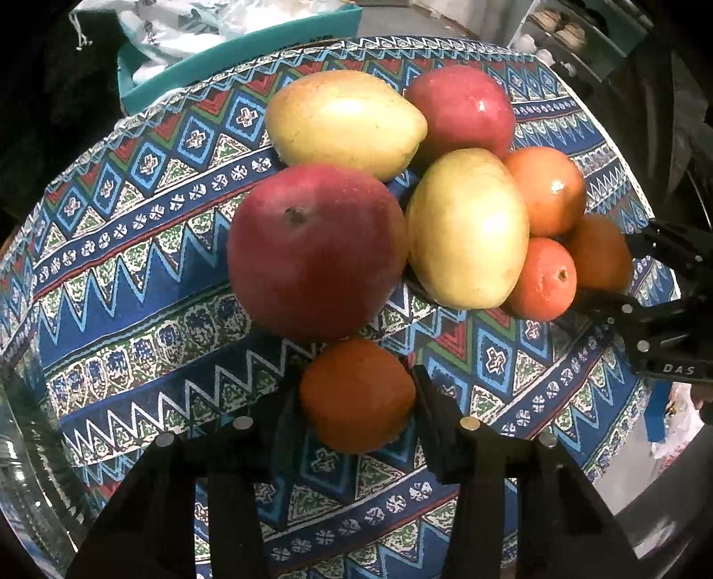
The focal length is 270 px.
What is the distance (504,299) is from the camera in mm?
111

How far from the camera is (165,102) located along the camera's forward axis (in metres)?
0.12

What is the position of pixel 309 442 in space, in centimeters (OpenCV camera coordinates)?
(-2.2, 7.0, 12.0)

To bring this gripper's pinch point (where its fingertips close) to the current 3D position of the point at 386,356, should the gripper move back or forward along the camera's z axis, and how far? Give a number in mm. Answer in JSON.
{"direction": "back", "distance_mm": 29}

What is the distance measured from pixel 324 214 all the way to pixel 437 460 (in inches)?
3.25

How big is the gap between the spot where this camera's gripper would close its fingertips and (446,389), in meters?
0.05

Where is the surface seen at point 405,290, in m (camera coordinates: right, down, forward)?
(0.027, -0.005, 0.145)

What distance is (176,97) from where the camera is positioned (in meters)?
0.12

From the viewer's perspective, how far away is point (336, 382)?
9.2cm

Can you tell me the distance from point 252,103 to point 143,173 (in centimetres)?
8.7

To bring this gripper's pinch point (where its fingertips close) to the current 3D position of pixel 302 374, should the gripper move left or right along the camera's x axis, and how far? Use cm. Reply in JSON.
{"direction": "left", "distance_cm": 2.1}

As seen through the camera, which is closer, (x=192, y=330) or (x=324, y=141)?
(x=324, y=141)

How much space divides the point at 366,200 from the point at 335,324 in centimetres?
4.4

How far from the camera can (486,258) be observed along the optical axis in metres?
0.10

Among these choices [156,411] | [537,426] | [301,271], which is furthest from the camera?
[537,426]

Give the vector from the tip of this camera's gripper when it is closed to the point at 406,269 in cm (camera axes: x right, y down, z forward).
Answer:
(2.8, -5.1, 1.6)

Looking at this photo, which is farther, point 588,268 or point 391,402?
point 588,268

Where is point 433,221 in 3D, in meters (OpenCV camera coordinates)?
(0.032, -0.032, 0.105)

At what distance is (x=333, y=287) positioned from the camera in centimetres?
8.6

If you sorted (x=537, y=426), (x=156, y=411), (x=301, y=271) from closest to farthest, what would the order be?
(x=301, y=271) → (x=156, y=411) → (x=537, y=426)

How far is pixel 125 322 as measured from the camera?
10.9 cm

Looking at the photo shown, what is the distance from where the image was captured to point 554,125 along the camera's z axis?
7.57 inches

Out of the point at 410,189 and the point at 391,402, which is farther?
the point at 410,189

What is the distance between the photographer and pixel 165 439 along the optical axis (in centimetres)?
6.1

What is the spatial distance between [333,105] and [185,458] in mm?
139

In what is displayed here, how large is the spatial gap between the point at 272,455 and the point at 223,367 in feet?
0.23
